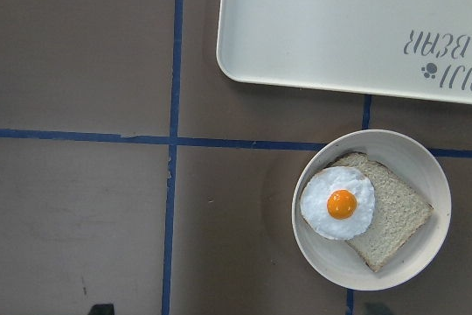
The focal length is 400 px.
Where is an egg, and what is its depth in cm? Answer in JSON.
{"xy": [337, 201], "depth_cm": 48.4}
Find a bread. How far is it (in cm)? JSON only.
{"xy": [402, 211], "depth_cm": 50.3}
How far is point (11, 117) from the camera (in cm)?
49.1
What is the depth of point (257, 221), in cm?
51.6
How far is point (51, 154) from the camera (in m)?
0.50
